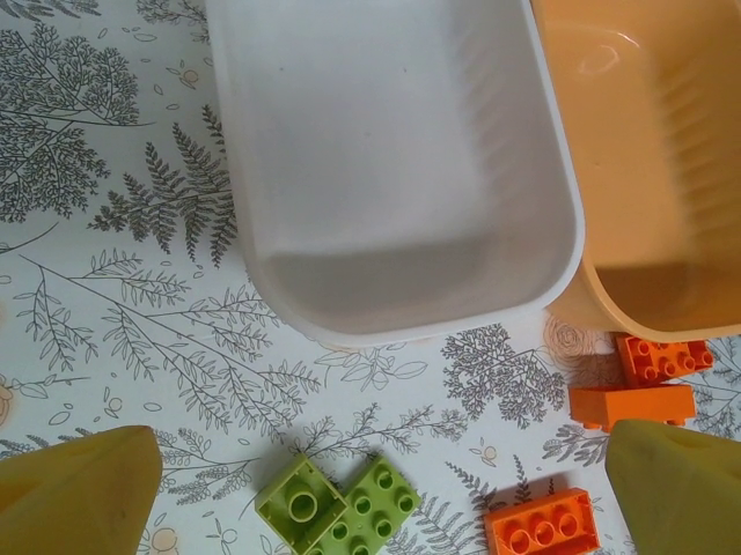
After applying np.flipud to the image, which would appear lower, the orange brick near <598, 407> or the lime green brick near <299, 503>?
the orange brick

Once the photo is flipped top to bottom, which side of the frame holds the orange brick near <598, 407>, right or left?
right

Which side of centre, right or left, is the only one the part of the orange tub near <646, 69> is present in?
right

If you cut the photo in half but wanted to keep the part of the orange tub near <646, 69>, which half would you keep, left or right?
right

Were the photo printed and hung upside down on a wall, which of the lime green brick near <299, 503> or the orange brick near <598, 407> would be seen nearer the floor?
the orange brick

